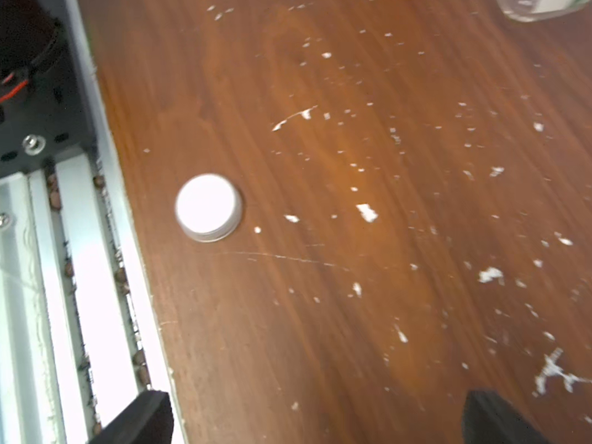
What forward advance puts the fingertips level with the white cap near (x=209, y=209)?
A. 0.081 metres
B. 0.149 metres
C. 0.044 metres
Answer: B
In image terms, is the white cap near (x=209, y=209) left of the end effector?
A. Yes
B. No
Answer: A
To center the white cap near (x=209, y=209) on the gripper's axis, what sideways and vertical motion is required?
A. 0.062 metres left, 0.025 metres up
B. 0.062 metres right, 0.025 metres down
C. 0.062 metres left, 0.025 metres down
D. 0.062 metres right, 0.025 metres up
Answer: C
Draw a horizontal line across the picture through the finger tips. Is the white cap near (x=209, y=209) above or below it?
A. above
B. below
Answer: A
